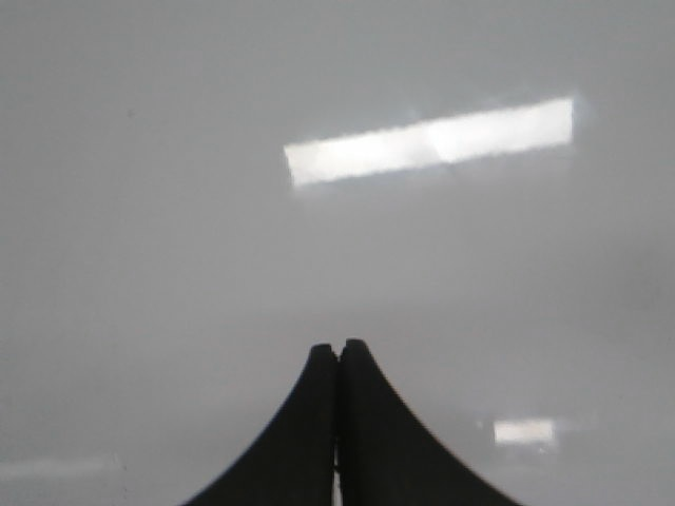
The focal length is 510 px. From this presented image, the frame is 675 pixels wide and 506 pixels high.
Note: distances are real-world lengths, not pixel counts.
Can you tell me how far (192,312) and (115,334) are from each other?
5.0cm

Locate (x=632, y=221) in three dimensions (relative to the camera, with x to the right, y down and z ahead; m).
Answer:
(0.160, -0.011, 0.287)

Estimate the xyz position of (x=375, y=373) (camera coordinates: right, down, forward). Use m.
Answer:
(0.006, 0.025, 0.098)

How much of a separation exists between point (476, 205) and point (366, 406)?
232 mm

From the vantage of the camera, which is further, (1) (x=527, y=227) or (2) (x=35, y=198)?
(2) (x=35, y=198)

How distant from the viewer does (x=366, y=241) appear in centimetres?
30.5

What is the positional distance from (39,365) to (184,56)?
0.709 feet

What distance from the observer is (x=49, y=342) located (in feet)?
1.052

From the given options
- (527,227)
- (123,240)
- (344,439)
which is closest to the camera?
(344,439)

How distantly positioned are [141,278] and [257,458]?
27.2 centimetres

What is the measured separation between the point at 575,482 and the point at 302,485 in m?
0.253

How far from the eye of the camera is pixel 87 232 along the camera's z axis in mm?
333

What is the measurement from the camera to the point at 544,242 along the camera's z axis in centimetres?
29.2

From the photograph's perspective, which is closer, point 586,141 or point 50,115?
point 586,141

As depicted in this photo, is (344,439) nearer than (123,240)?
Yes

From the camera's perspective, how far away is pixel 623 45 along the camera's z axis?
30.4 centimetres

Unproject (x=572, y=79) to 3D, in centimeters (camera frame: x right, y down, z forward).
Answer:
(13.5, -9.5, 30.4)

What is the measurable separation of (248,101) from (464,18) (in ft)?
0.472

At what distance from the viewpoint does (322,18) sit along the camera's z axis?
0.334 metres

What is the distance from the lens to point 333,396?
0.090 metres

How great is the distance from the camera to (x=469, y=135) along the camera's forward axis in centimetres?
30.8

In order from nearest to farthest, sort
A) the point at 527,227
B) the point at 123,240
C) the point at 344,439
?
the point at 344,439
the point at 527,227
the point at 123,240

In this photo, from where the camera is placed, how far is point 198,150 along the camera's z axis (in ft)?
1.088
